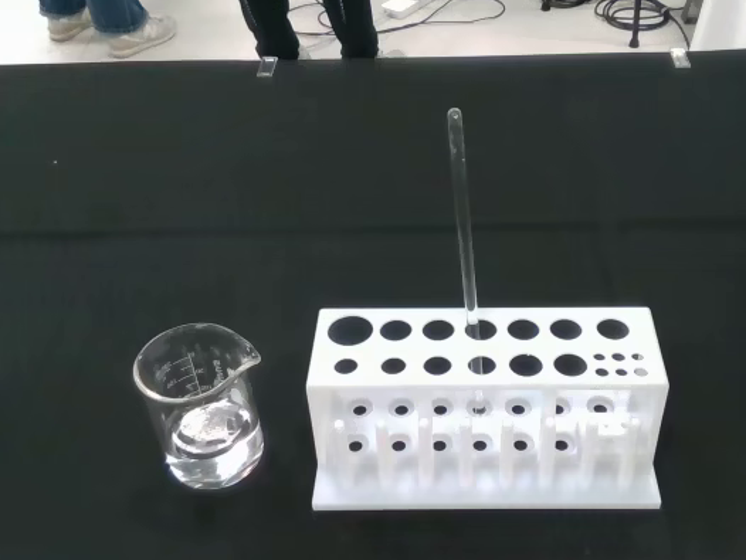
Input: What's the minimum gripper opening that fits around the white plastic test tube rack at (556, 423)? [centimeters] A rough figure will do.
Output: Around 13 cm, I'd say.
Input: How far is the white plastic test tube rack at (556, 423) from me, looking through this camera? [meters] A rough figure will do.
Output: The depth is 0.56 m.
